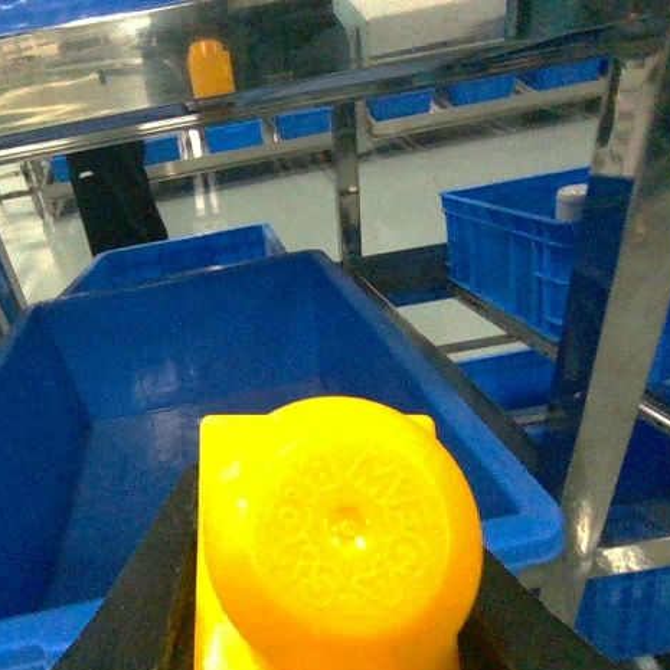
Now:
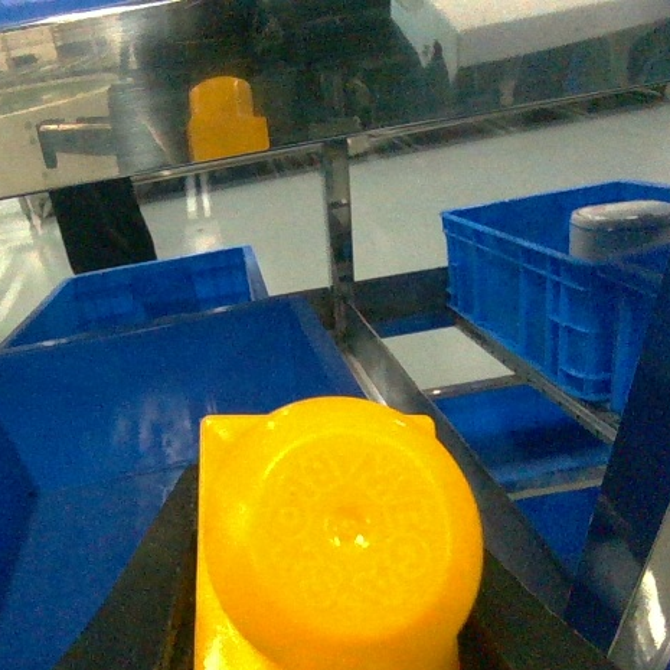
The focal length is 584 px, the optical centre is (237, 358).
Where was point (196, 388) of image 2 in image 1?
[230, 331]
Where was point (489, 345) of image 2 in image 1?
[484, 309]
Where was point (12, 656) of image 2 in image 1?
[85, 539]
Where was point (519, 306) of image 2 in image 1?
[509, 269]
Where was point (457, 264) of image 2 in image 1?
[455, 238]
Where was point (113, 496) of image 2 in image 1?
[158, 426]
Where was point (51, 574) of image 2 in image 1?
[110, 483]
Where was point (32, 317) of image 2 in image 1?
[76, 282]
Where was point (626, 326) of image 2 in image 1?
hidden
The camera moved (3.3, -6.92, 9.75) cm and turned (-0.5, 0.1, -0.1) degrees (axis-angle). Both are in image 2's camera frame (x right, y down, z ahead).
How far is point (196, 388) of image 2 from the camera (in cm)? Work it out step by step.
In image 1: (230, 331)
Lens distortion: small
With the camera's turn undone = (230, 331) rotated by (0.5, -0.1, 0.1) degrees = (229, 326)
Parallax in y = 326 - 388 = -62 px
Pixels from centre = 326 - 358 = -32 px
Depth = (focal length × move down - pixels from centre × move ahead) / parallax = (584 × (-6.92) - (-32) × 9.75) / (-62) = (-4041.28 - (-312)) / (-62) = -3729.28 / (-62) = 60.1 cm
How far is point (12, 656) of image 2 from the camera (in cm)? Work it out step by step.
In image 1: (85, 539)
Lens distortion: small
With the camera's turn undone = (85, 539) rotated by (0.5, -0.1, 0.1) degrees = (84, 533)
Parallax in y = 533 - 656 = -123 px
Pixels from centre = 533 - 358 = 175 px
Depth = (focal length × move down - pixels from centre × move ahead) / parallax = (584 × (-6.92) - 175 × 9.75) / (-123) = (-4041.28 - 1706.25) / (-123) = -5747.53 / (-123) = 46.7 cm
